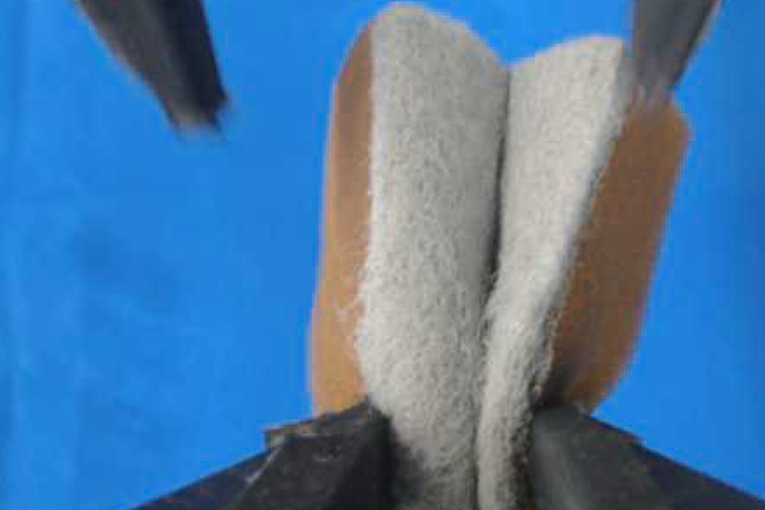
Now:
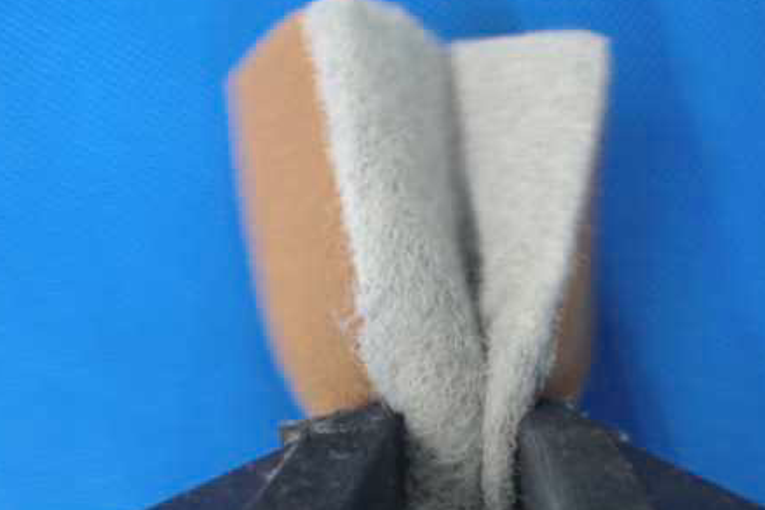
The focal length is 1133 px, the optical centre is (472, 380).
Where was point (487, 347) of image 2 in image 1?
moved
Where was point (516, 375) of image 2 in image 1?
moved
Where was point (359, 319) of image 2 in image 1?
moved
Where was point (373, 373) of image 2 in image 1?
moved
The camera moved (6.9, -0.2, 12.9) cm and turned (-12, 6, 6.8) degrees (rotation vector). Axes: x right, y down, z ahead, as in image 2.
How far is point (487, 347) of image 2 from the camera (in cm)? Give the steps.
Same point in image 1: it moved, so can't triangulate
Estimated depth ≈ 14.6 cm
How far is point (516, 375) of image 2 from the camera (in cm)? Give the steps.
Same point in image 1: it moved, so can't triangulate
Estimated depth ≈ 13.9 cm
